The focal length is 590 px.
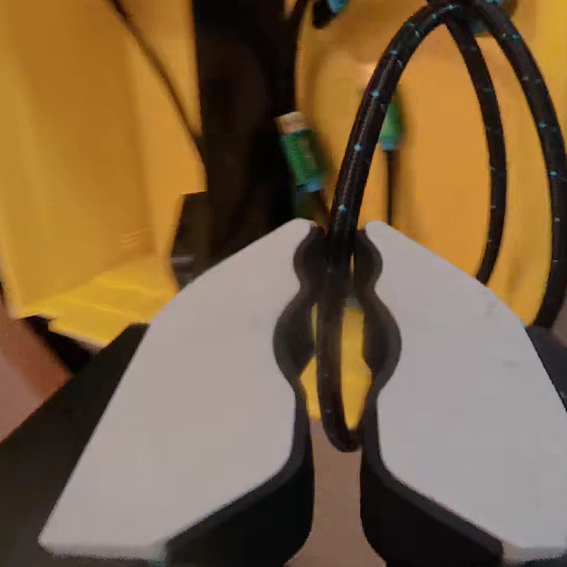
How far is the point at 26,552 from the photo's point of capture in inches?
2.61

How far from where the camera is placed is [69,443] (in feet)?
0.256

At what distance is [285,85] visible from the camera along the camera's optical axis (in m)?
0.310

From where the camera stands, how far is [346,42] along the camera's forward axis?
297 mm

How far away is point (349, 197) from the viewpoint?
13.2 cm

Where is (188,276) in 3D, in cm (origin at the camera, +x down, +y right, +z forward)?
(-0.4, -4.5, 29.9)

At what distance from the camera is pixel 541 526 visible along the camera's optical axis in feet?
0.209

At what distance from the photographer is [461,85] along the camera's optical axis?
0.270 metres

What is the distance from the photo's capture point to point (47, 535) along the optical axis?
68 mm

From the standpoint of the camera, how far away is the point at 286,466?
7.3 centimetres
